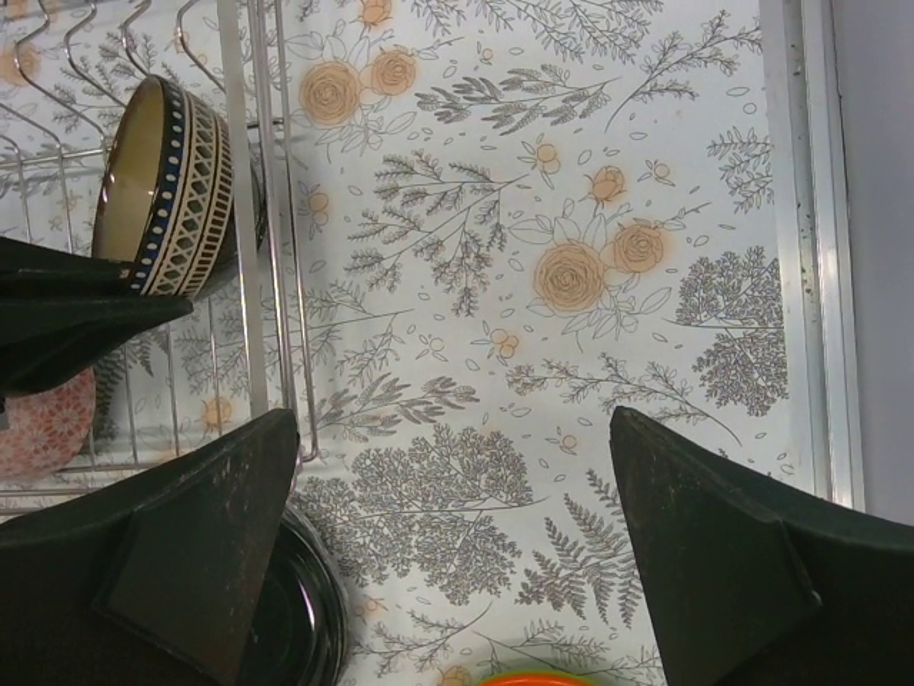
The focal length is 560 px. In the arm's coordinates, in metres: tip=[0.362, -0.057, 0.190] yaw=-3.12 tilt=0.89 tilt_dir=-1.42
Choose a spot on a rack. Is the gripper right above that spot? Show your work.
Rack: pixel (39, 157)
Going straight down, the gripper lands at: (507, 384)
Offset right in the picture ≈ -0.312 m
Offset up in the picture ≈ 0.149 m
Picture right, in the arm's axes = (cos(yaw), sin(yaw)) = (cos(-3.12), sin(-3.12)) = (-1.000, -0.022)
Picture up, in the arm's axes = (-sin(yaw), cos(yaw)) = (0.022, -1.000)
Move = offset right × picture right + offset up × picture up = -0.312 × (-1.000, -0.022) + 0.149 × (0.022, -1.000) = (0.315, -0.142) m
New position = tip + move = (0.362, -0.057) + (0.315, -0.142) = (0.677, -0.199) m
Distance to move = √(0.315² + (-0.142)²) = 0.346 m
Lined up (within 0.02 m)? 0.346 ≥ 0.02, so no
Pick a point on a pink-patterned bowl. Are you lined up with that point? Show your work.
Pink-patterned bowl: pixel (46, 428)
Going straight down, the gripper lands at: (507, 384)
Offset right in the picture ≈ -0.269 m
Offset up in the picture ≈ -0.026 m
Picture right, in the arm's axes = (cos(yaw), sin(yaw)) = (cos(-3.12), sin(-3.12)) = (-1.000, -0.022)
Picture up, in the arm's axes = (-sin(yaw), cos(yaw)) = (0.022, -1.000)
Move = offset right × picture right + offset up × picture up = -0.269 × (-1.000, -0.022) + (-0.026) × (0.022, -1.000) = (0.268, 0.032) m
New position = tip + move = (0.362, -0.057) + (0.268, 0.032) = (0.630, -0.025) m
Distance to move = √(0.268² + 0.032²) = 0.270 m
Lined up (within 0.02 m)? 0.270 ≥ 0.02, so no
